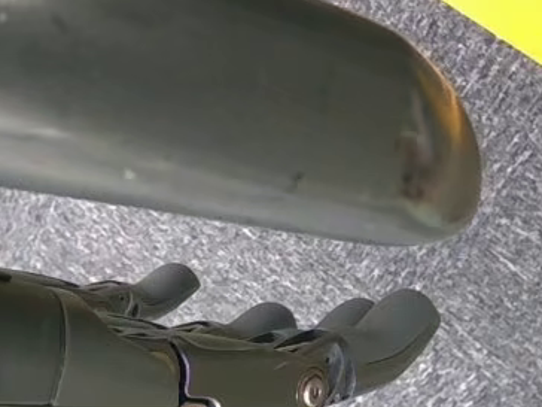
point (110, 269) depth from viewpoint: 90 cm
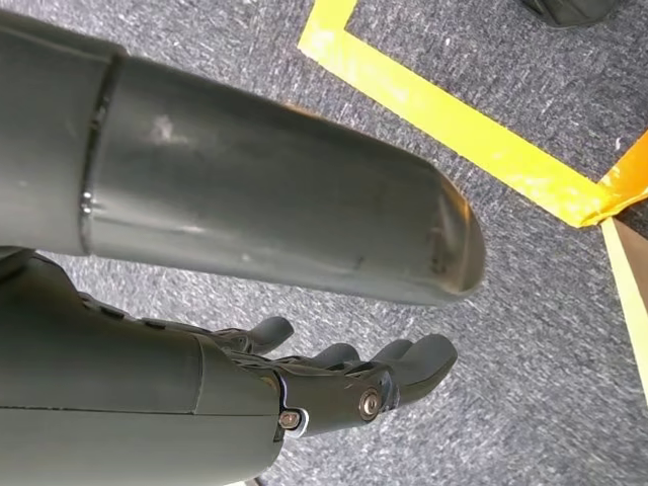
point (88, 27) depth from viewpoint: 85 cm
